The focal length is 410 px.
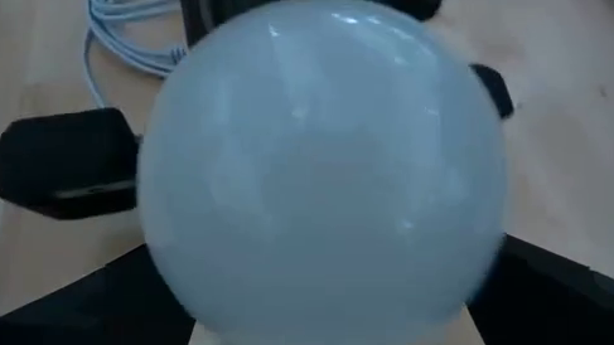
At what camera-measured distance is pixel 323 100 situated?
6.3 centimetres

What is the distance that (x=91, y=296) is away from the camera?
64mm

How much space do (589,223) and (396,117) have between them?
0.230 m

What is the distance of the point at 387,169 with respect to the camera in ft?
0.211

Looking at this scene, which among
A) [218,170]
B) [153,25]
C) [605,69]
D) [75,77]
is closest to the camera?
[218,170]

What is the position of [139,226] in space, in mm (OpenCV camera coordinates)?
(-84, 27, 203)

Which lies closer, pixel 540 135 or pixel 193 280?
pixel 193 280

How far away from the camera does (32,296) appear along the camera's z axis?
0.179 metres

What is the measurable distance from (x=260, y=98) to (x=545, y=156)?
25.3 centimetres

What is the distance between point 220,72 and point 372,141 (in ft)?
0.087

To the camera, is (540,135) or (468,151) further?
(540,135)

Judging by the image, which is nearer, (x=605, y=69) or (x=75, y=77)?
(x=75, y=77)

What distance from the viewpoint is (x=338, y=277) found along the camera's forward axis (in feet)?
0.212

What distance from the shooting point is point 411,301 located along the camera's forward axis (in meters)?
0.069

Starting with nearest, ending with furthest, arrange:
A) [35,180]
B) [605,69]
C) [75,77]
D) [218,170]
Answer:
1. [218,170]
2. [35,180]
3. [75,77]
4. [605,69]

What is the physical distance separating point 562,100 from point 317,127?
0.961 feet

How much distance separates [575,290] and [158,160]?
70 millimetres

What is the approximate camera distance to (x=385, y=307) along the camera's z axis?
68 mm

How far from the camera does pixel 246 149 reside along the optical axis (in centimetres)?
6.1

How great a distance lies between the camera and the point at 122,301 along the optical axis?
0.216ft

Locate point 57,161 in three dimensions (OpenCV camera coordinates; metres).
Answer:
(-0.079, -0.003, 0.125)

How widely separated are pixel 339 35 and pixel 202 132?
2.7cm

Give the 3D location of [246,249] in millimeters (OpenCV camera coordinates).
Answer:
(-9, 12, 63)
